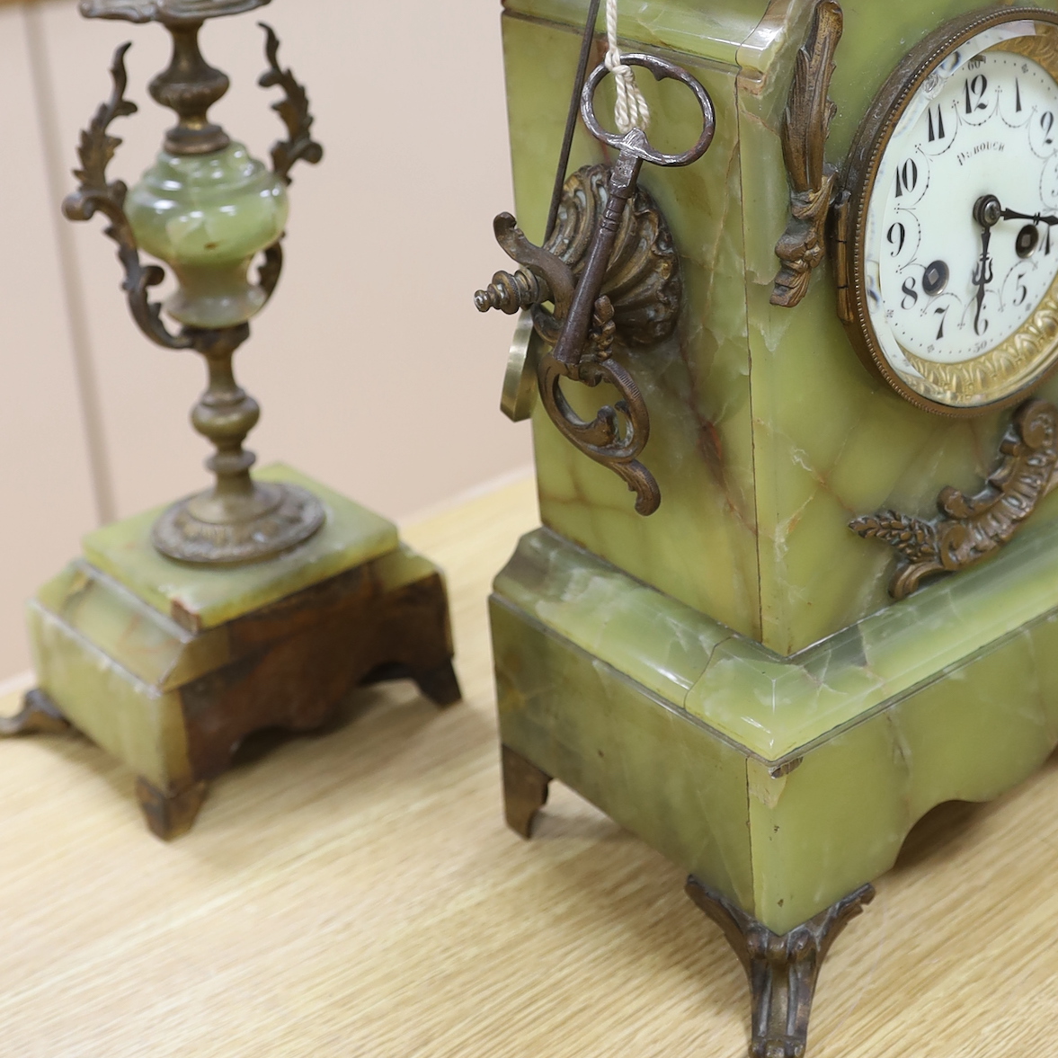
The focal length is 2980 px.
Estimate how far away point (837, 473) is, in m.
0.724
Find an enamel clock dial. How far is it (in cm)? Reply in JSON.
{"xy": [988, 209], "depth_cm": 74.0}
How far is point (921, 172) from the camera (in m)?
0.724
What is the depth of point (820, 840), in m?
0.718
